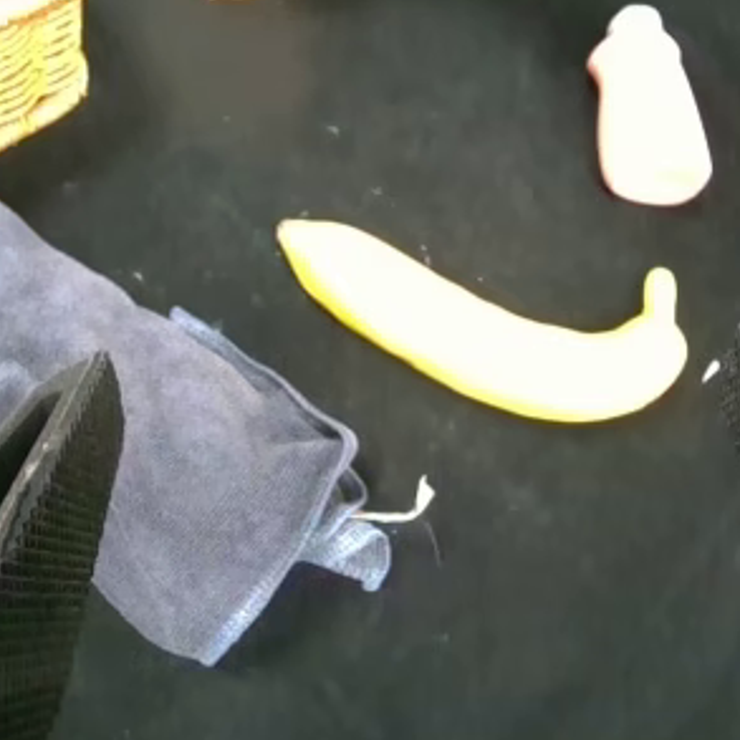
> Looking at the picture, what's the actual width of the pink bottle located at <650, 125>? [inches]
Around 1.9 inches across.
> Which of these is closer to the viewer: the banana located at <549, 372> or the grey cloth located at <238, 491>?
The grey cloth.
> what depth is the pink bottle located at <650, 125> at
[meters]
Around 0.394 meters.
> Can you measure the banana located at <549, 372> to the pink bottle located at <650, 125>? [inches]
Around 6.2 inches.
